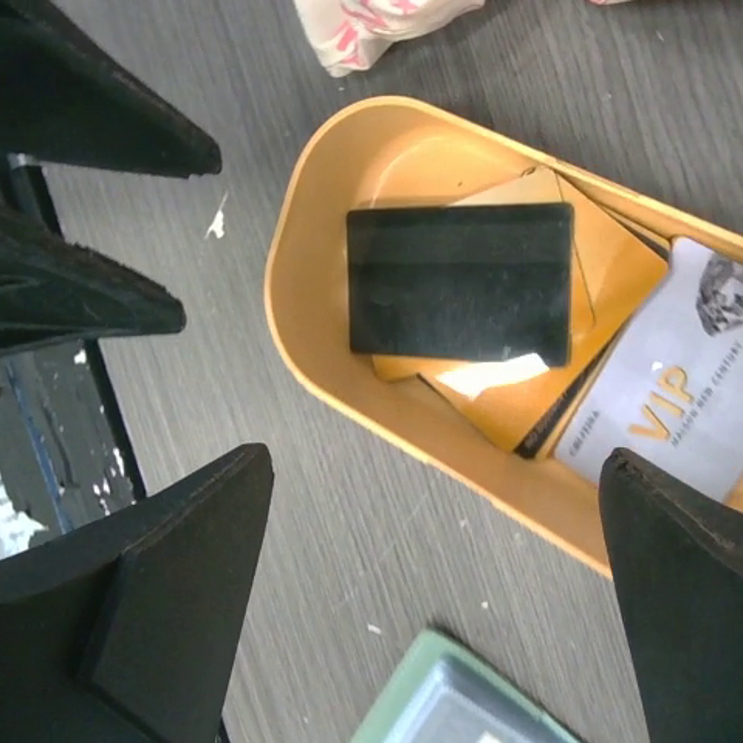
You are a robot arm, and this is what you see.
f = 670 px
Operator: How far must I push the gripper forward so the fingertips line up with the thin pale card seen at (x=728, y=341)? (Unit: mm)
Robot: 57mm
Operator: Please report the distance between the lens and the yellow oval dish seen at (x=395, y=154). (Unit: mm)
Robot: 234mm
Operator: Determine the left-right offset of the thin pale card seen at (x=728, y=341) from the fingertips. (Unit: mm)
Robot: right: 90mm
Operator: right shift needed to reach the yellow oval dish seen at (x=395, y=154)?
Robot: no
